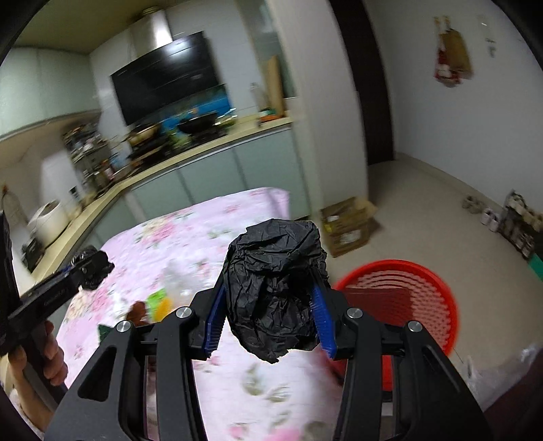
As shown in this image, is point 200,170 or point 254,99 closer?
point 200,170

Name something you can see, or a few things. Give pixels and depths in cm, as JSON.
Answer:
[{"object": "red basket", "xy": [421, 299], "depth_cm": 26.3}]

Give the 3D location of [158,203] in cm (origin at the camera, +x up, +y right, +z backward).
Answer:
(13.1, -73.0, -124.1)

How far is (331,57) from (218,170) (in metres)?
0.914

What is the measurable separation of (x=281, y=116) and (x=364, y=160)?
565mm

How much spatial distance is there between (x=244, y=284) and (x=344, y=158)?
1121mm

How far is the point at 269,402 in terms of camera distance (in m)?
0.168

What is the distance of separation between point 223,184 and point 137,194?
599 mm

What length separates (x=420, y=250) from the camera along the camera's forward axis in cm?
101.4

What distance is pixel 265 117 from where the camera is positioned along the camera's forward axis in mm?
1204

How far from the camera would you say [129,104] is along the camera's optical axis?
117.9 centimetres

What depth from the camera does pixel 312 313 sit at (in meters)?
0.094

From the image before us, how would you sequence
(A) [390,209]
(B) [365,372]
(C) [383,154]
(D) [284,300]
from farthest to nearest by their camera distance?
(C) [383,154] > (A) [390,209] > (D) [284,300] > (B) [365,372]

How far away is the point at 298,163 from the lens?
130.8cm

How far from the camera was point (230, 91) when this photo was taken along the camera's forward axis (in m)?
1.434

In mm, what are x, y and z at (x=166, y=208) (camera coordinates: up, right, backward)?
(98, -687, -1269)

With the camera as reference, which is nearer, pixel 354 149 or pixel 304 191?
pixel 354 149

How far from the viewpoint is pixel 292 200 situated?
1.449 meters
